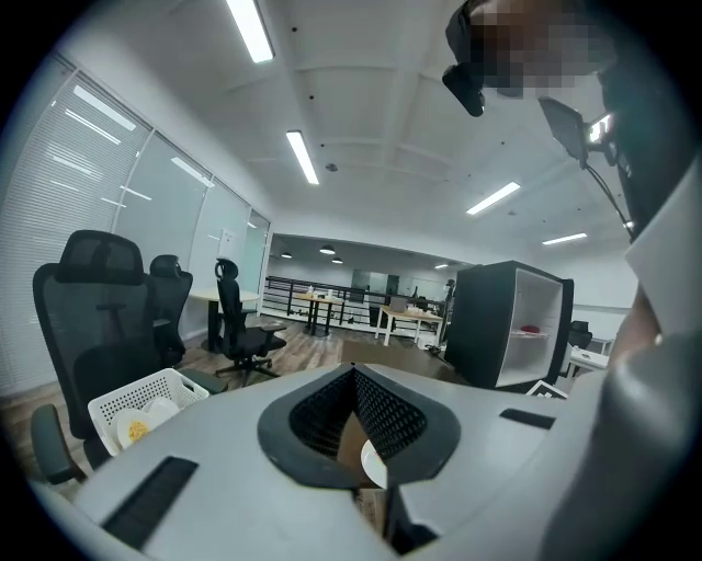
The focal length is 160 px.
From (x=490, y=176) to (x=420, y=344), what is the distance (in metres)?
3.724

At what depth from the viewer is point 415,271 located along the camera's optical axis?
16.271 ft

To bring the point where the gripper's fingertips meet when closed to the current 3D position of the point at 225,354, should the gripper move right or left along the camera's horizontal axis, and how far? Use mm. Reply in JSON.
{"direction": "left", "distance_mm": 1063}

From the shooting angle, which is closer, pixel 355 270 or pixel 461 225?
pixel 461 225

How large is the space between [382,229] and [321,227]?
1422 mm

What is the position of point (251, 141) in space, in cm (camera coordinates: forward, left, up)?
(219.0, 180.8, 256.3)

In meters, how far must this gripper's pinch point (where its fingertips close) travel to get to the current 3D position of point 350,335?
3.561

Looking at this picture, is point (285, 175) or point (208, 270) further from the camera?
point (285, 175)

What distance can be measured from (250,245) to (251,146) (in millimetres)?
2006

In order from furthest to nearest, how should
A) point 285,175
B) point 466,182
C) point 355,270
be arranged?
point 355,270
point 285,175
point 466,182

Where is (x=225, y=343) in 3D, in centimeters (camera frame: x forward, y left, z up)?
(114.5, 105.3, -51.1)

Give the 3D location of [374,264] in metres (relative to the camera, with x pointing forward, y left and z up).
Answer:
(5.018, -0.710, 0.552)

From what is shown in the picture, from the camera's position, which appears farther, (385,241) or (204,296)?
(385,241)

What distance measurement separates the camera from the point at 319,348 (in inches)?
98.89

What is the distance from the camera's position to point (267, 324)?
3192 millimetres

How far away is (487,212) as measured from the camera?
130.26 inches

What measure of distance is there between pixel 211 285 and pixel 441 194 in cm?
495.1

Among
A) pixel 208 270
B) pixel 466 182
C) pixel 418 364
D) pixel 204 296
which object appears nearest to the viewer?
pixel 418 364

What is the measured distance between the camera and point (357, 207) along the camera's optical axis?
3.708 meters

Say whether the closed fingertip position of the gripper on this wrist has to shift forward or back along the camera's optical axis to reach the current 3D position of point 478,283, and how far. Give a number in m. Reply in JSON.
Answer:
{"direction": "forward", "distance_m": 0.489}

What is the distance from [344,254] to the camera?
16.622ft

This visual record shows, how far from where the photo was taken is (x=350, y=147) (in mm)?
2697

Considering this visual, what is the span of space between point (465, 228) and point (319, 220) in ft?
12.032

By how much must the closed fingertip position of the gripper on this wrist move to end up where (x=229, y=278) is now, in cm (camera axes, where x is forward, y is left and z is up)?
(104.4, 98.1, 8.3)

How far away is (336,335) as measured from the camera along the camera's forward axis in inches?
130.11

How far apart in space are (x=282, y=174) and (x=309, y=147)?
894 mm

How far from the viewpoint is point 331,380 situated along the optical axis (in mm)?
85
